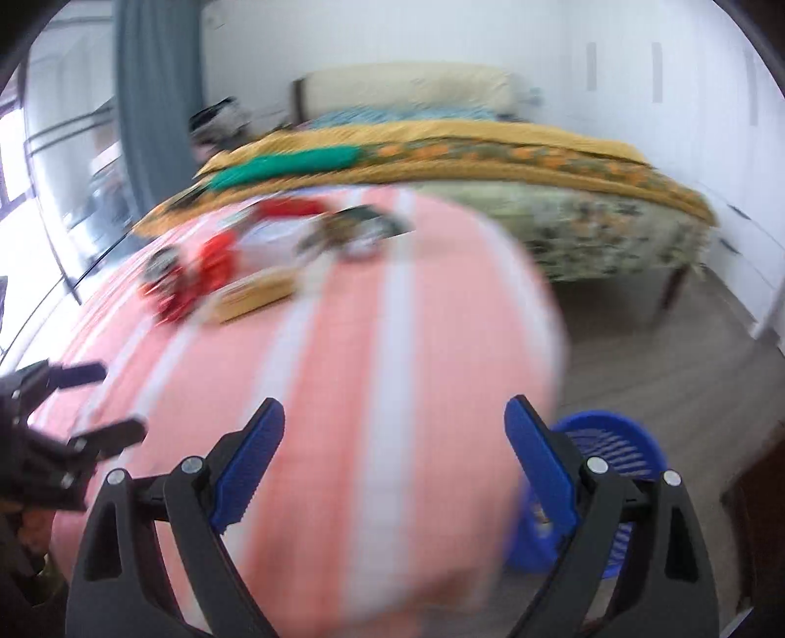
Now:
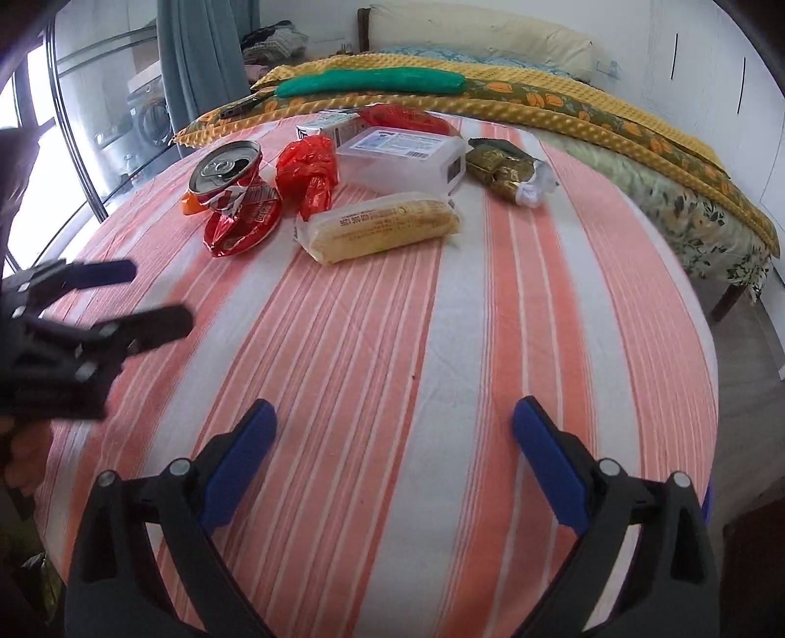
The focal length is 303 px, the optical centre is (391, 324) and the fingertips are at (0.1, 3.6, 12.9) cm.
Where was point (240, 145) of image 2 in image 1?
[171, 247]
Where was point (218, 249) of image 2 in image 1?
[163, 319]
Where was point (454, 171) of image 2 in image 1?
[308, 245]
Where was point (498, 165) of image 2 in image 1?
[343, 231]
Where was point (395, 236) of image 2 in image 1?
[258, 299]
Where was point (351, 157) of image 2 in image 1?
[242, 247]
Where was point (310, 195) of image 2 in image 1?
[214, 278]
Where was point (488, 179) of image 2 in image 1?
[341, 243]
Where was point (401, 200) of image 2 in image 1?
[263, 274]
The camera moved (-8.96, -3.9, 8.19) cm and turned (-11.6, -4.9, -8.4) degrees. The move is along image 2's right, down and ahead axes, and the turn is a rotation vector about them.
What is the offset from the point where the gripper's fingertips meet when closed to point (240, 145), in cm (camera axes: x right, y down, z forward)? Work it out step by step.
Match in image 1: (171, 247)
Lens distortion: too large to triangulate
Estimated depth ≈ 16.4 cm
Right of the camera ≈ -10.6 cm
Down from the camera ≈ -12.5 cm
Offset = (right, down, depth) − fingertips = (-10.6, -12.5, 16.4) − (0.1, 3.6, 12.9) = (-10.7, -16.1, 3.5) cm
Between the fingers? no
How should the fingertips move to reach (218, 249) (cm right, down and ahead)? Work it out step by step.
Match in image 1: (163, 319)
Lens distortion: too large to triangulate
Estimated depth ≈ 16.1 cm
Right of the camera ≈ -10.8 cm
Down from the camera ≈ -4.6 cm
Offset = (right, down, depth) − fingertips = (-10.8, -4.6, 16.1) − (0.1, 3.6, 12.9) = (-10.9, -8.2, 3.2) cm
Between the fingers? no
